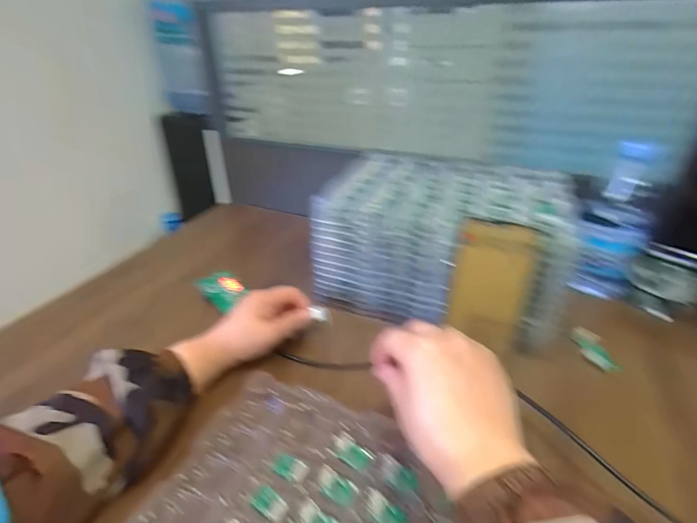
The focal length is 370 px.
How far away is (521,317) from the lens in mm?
388

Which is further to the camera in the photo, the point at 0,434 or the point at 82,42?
the point at 82,42

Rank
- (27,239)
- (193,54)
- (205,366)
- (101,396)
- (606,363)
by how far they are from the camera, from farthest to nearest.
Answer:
(193,54)
(27,239)
(606,363)
(205,366)
(101,396)

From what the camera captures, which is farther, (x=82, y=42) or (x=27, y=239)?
(x=82, y=42)

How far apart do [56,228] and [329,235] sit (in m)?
0.778

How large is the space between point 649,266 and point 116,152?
165.2 centimetres

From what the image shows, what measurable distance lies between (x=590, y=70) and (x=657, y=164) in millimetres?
138

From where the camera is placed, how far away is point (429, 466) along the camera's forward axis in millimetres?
195

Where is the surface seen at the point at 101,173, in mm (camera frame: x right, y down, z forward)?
(-767, -273, 1158)

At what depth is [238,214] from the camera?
2.305 feet

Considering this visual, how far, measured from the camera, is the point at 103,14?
1.071 m

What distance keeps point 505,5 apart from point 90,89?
4.808 feet

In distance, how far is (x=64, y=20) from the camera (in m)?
1.149

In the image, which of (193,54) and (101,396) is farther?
(193,54)

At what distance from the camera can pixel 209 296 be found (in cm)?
49.5

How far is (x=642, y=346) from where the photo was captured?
417 millimetres

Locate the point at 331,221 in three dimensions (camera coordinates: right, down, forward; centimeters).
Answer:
(-1.9, -4.5, 42.1)

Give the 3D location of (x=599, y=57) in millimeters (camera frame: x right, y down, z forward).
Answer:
(296, -241, 439)

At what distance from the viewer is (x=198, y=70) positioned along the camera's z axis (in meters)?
1.009

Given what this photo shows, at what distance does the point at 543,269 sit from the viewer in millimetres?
353

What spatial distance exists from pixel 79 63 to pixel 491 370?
1.587 metres

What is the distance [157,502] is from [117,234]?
2.585 feet

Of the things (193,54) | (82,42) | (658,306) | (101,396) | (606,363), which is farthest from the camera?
(82,42)
